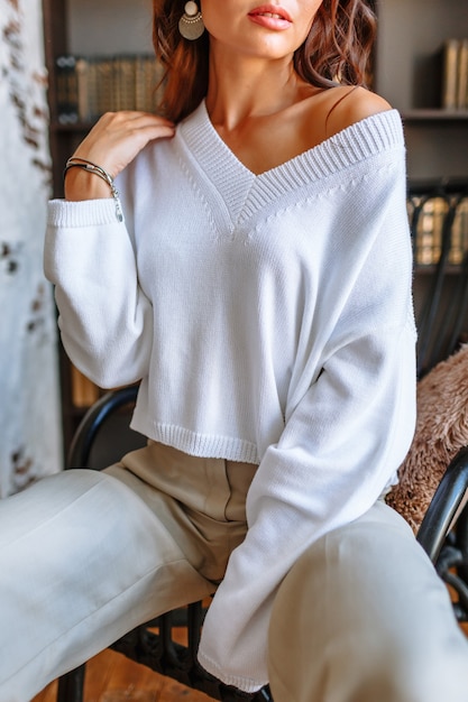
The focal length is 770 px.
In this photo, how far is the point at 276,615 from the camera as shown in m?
0.79

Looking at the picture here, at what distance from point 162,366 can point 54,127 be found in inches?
68.1

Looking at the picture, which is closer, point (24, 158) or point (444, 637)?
point (444, 637)

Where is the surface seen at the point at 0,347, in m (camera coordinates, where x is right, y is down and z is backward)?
(-0.65, -0.01, -2.14)

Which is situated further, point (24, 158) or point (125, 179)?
point (24, 158)

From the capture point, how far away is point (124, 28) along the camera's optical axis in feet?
8.82

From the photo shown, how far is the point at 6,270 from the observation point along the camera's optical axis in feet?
7.10

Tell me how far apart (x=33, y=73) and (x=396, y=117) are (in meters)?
1.73

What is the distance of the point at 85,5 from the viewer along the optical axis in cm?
268

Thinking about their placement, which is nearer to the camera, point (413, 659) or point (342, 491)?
point (413, 659)

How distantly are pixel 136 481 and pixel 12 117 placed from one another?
4.79 ft

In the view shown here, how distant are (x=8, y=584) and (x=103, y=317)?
1.20 feet

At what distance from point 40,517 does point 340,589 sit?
1.35ft

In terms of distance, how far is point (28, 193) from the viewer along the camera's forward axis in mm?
2309

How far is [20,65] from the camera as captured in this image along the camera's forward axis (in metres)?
2.22

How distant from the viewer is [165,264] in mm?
1028

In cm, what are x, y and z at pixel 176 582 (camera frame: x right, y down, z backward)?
(-8, 31, -102)

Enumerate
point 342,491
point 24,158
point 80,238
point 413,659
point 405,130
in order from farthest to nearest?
1. point 405,130
2. point 24,158
3. point 80,238
4. point 342,491
5. point 413,659

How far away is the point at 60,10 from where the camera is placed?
258 cm

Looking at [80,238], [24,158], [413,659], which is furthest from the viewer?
[24,158]

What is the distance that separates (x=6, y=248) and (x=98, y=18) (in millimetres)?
1045

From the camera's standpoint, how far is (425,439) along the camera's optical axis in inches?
41.5

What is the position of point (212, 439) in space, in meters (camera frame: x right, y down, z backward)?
(-0.03, 0.11, -1.00)
